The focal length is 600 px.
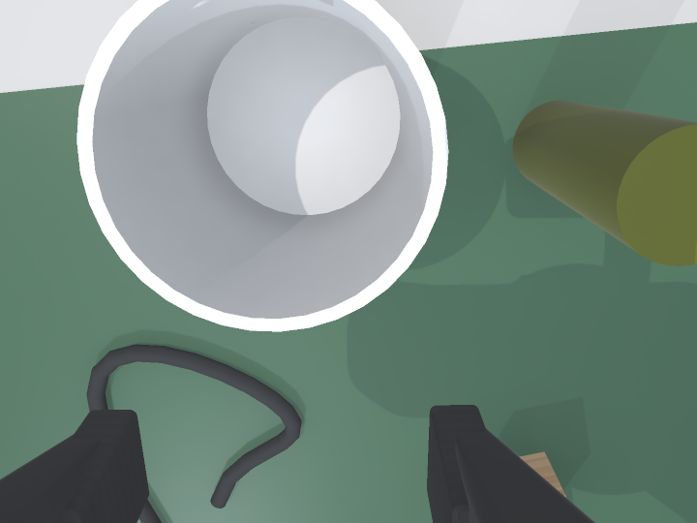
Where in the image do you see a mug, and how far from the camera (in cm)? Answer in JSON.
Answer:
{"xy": [262, 155], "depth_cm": 21.1}

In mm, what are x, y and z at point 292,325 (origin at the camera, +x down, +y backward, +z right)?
(14, -128, -12)

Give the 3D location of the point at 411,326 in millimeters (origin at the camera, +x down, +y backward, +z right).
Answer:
(25, -234, 25)

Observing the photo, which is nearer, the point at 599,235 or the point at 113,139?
the point at 113,139

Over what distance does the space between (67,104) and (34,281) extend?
7.0 centimetres

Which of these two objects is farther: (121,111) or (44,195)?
(44,195)

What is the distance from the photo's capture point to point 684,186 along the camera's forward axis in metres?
0.126

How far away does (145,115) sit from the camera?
0.145 m

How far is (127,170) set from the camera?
13.4cm

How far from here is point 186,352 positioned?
23.5cm

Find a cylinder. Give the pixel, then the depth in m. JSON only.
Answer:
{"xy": [618, 172], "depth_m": 0.128}

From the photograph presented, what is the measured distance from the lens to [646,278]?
8.93 inches

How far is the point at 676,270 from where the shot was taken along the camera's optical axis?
0.226 m

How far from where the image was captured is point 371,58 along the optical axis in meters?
0.200

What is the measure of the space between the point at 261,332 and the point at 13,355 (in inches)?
3.98

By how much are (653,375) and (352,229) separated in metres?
0.145

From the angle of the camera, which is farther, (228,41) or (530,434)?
(530,434)

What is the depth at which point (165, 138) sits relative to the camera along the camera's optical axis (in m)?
0.162

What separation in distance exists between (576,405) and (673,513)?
0.071 metres
